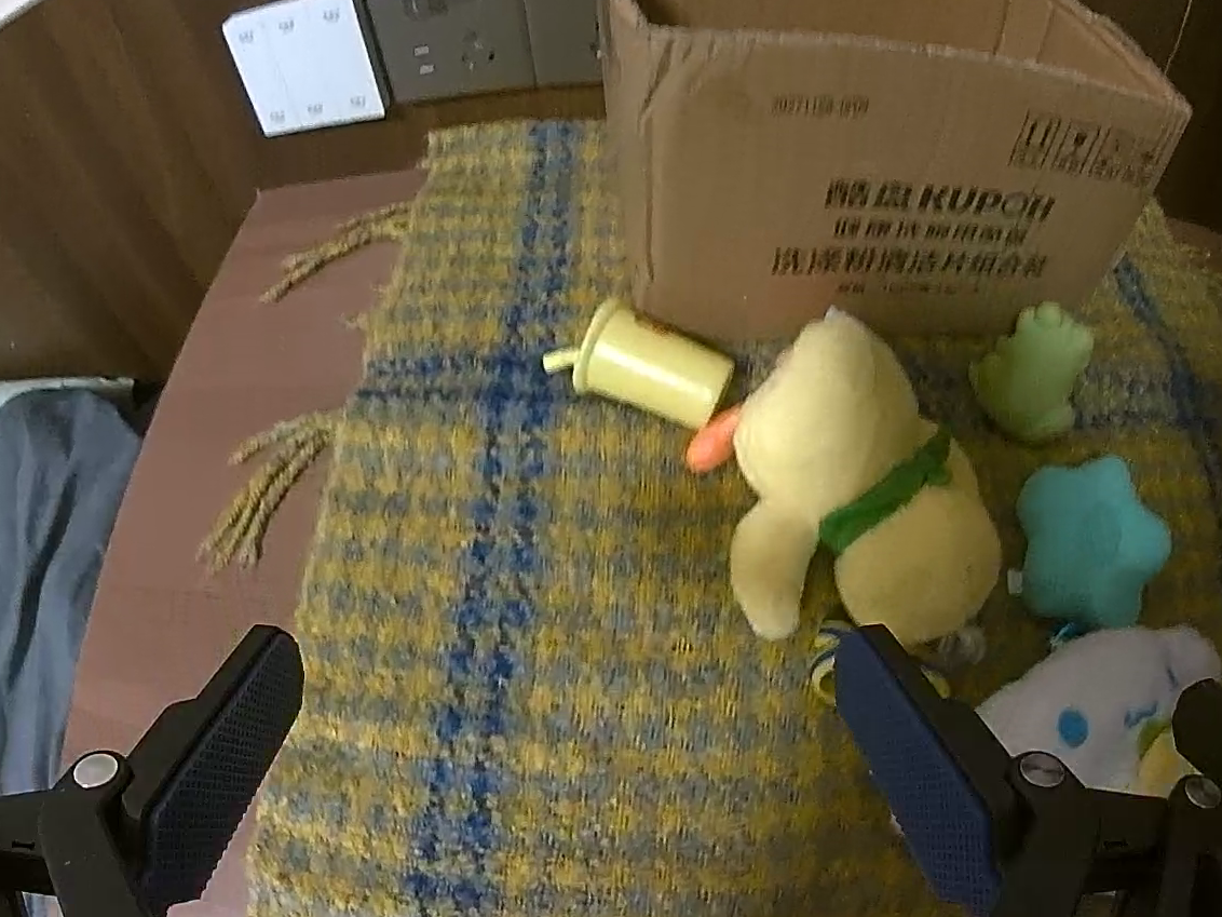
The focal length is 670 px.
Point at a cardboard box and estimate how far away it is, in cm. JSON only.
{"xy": [890, 127], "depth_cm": 17.2}
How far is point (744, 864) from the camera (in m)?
0.17
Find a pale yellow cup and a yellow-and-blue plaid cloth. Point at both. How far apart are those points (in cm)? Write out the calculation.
Pale yellow cup: pixel (626, 358), depth ≈ 23.8 cm
Yellow-and-blue plaid cloth: pixel (572, 849), depth ≈ 17.8 cm
Offset across the image ≈ 15.7 cm
Depth offset = 23.8 - 17.8 = 6.0 cm
Total distance = sqrt(offset across the image^2 + depth offset^2) = sqrt(15.7^2 + 6.0^2) = 16.8 cm
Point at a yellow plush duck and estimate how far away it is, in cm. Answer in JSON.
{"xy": [836, 449], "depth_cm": 18.8}
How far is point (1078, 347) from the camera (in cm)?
20.8
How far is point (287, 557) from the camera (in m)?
0.25
